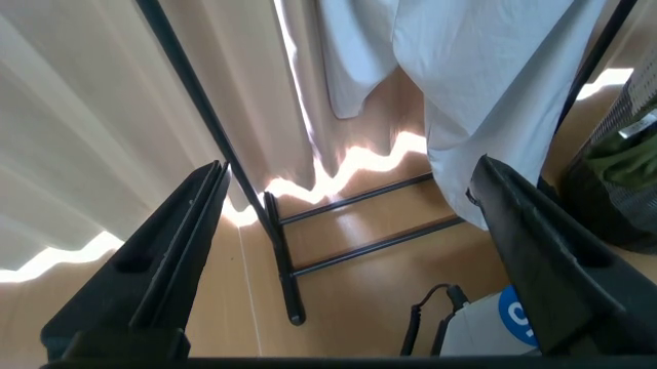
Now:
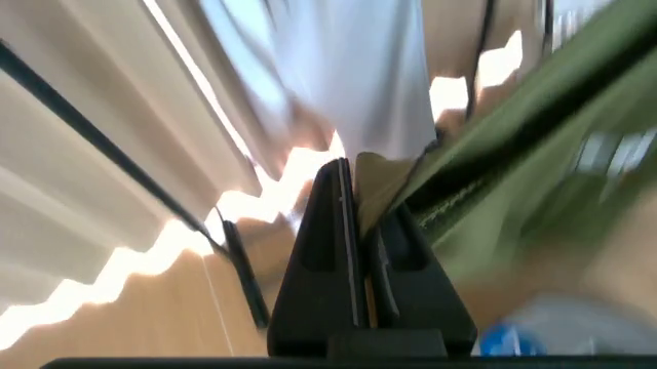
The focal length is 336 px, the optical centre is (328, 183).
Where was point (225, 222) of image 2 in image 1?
[267, 195]
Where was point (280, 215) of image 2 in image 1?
[326, 198]
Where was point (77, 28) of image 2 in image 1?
out of view
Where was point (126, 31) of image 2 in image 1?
out of view
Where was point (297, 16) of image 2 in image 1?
out of view
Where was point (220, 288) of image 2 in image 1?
[254, 262]
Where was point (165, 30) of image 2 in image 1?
out of view
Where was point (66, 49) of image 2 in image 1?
out of view
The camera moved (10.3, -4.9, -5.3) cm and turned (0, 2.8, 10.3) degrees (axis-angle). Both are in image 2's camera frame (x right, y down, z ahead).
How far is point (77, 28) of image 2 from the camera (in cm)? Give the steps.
In image 1: out of view, so can't triangulate
Estimated depth ≈ 49.5 cm
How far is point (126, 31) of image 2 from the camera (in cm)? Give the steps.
In image 1: out of view, so can't triangulate
Estimated depth ≈ 52.6 cm
